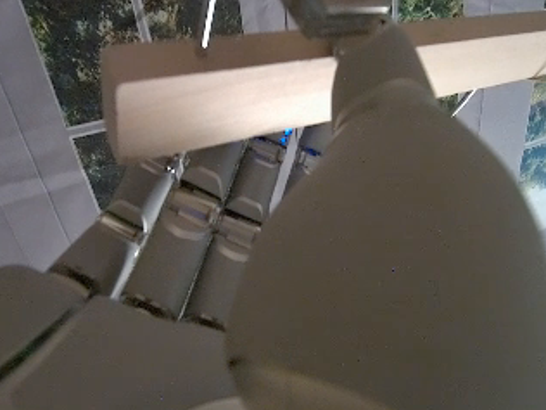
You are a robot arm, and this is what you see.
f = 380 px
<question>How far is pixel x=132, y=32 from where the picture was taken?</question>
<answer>Approximately 44.4 centimetres.</answer>
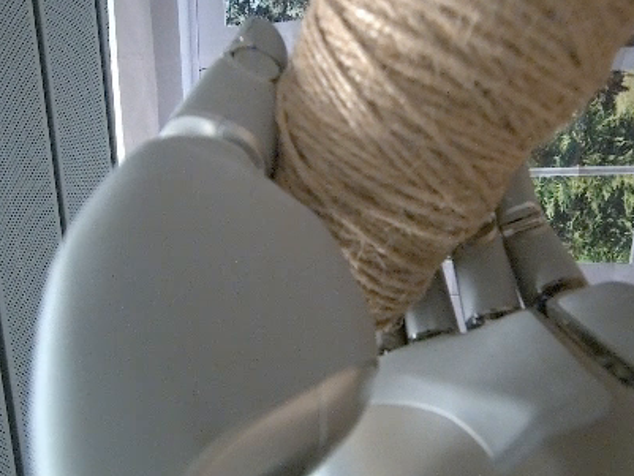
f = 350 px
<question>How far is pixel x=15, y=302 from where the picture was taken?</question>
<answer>Approximately 110.7 centimetres.</answer>
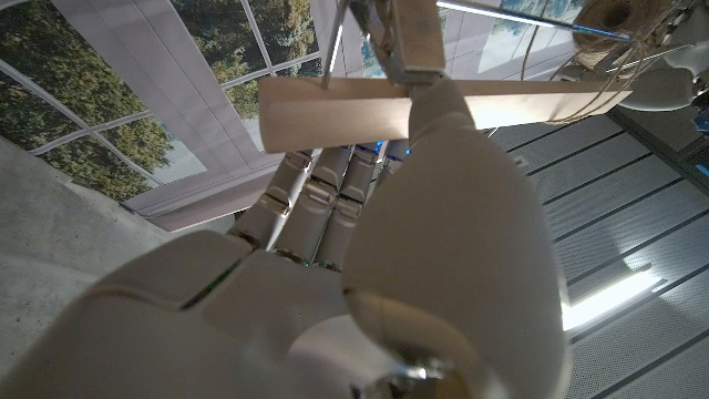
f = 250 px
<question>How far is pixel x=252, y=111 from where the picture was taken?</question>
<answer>Approximately 61.9 centimetres.</answer>
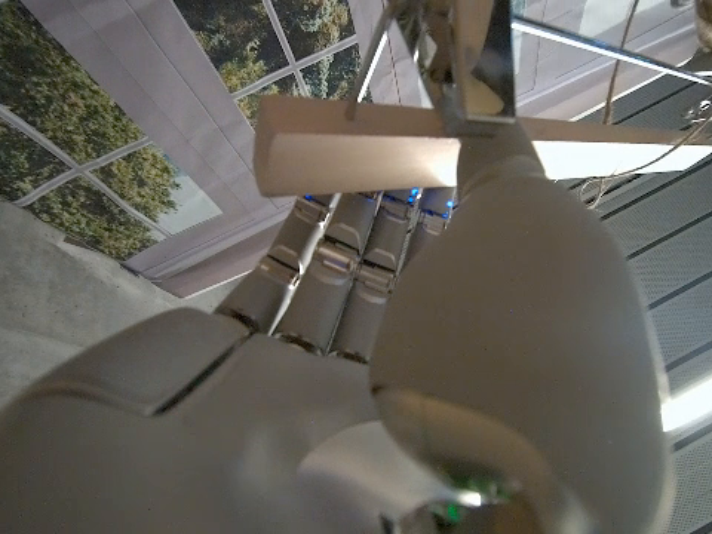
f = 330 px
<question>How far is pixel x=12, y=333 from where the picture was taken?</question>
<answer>Approximately 61.2 centimetres.</answer>
